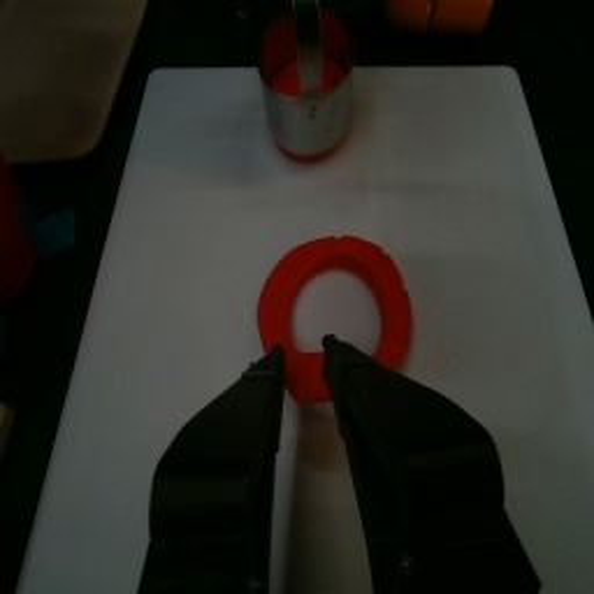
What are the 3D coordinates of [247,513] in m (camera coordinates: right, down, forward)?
(-0.010, 0.031, 0.069)

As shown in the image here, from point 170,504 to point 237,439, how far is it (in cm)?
1.7

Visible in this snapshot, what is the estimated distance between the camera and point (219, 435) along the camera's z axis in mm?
83

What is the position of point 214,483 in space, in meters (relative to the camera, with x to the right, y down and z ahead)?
(-0.017, 0.027, 0.070)

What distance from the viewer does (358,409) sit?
3.94 inches

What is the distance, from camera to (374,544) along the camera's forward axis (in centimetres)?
10.0

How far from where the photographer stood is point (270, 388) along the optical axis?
105 mm

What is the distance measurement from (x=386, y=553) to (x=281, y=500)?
0.199 feet

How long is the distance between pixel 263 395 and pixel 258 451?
22 mm

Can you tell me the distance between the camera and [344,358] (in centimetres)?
12.1

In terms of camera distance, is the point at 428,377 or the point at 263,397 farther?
the point at 428,377

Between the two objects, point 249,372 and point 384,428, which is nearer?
point 384,428

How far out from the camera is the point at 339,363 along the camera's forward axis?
0.393ft

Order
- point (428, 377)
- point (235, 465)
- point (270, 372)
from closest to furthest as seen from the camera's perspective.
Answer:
point (235, 465)
point (270, 372)
point (428, 377)

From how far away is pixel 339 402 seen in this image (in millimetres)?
124

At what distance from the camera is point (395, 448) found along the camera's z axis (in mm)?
76

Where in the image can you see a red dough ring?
[339,305]
